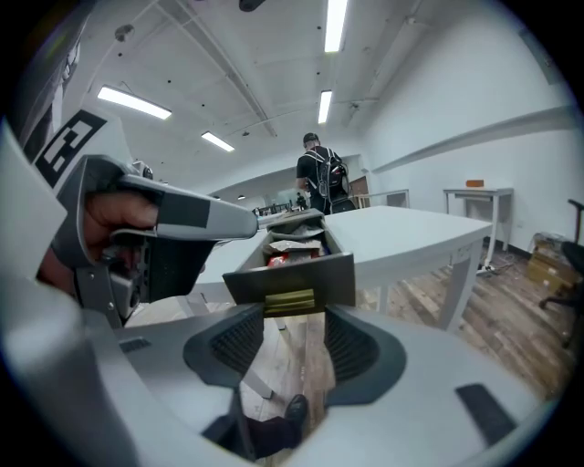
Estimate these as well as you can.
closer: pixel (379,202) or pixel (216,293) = pixel (216,293)
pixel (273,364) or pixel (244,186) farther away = pixel (244,186)
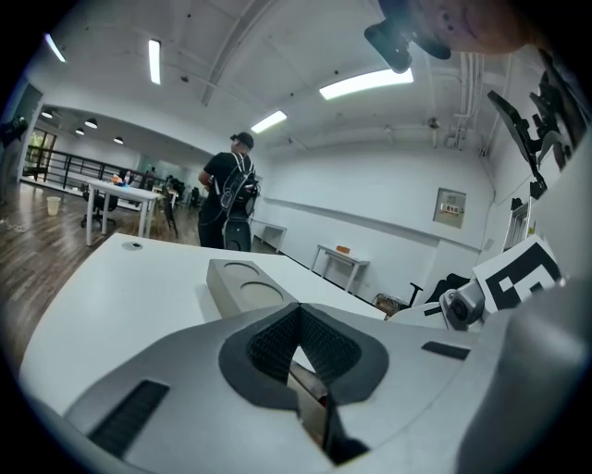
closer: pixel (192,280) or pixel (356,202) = pixel (192,280)
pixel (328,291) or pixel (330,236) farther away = pixel (330,236)
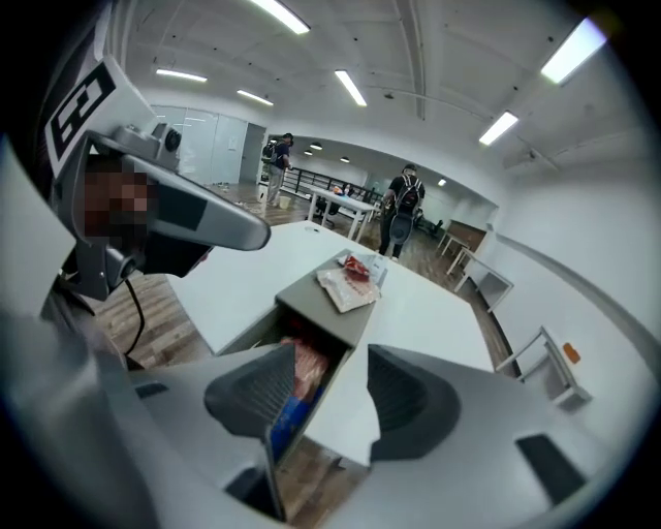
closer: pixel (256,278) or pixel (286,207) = pixel (256,278)
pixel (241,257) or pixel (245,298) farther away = pixel (241,257)
